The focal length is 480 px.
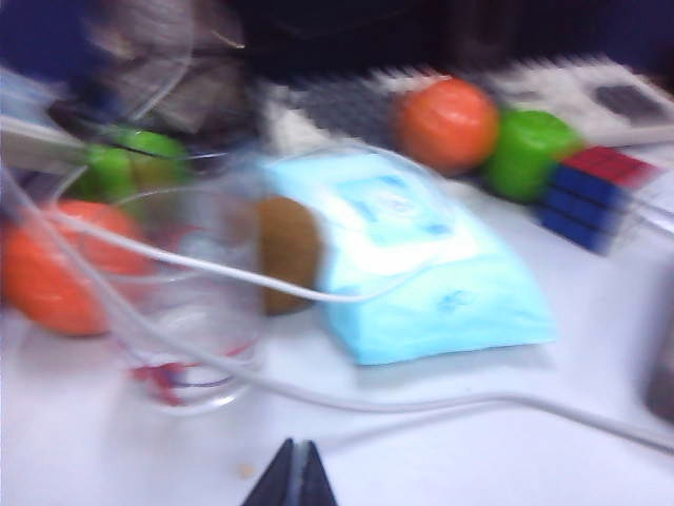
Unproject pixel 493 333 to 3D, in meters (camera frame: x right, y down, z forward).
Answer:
(0.082, 0.045, 0.268)

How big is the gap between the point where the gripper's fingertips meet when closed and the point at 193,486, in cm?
14.8

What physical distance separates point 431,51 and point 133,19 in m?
0.313

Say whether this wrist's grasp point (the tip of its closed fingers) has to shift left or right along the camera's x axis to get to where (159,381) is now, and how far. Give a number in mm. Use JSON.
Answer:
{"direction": "left", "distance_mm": 79}

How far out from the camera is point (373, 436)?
23.4 cm

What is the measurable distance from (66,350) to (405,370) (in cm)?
19.5

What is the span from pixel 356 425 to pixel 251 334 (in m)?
0.070

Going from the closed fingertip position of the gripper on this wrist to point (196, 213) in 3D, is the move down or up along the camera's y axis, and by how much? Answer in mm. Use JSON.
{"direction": "up", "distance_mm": 60}

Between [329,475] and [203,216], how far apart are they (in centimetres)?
14.5

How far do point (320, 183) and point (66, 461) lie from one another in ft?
0.730

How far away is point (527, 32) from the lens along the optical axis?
0.550 metres

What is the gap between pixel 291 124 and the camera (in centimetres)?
44.0

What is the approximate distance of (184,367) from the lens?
0.731 feet

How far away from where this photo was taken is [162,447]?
22.9cm

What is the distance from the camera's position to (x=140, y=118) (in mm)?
423

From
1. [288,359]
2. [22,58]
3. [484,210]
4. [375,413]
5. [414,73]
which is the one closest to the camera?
[375,413]

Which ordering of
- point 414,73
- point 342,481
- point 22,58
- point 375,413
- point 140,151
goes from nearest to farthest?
1. point 342,481
2. point 375,413
3. point 140,151
4. point 22,58
5. point 414,73

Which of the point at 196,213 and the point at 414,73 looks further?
the point at 414,73

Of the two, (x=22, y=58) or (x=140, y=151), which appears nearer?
(x=140, y=151)

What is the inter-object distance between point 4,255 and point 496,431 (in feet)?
0.874

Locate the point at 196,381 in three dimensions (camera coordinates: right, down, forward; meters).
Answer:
(-0.072, 0.061, 0.230)

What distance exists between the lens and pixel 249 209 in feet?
0.878

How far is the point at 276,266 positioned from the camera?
271mm

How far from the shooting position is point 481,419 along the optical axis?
0.798 ft

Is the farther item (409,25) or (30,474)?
(409,25)

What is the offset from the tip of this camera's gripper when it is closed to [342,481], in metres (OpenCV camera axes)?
(0.008, 0.065, 0.122)

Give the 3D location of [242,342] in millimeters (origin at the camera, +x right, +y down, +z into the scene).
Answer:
(-52, 44, 239)
